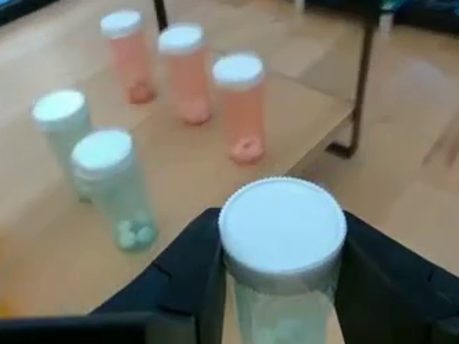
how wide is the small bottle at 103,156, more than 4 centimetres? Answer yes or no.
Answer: No.
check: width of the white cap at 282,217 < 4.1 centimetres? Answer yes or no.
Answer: Yes.
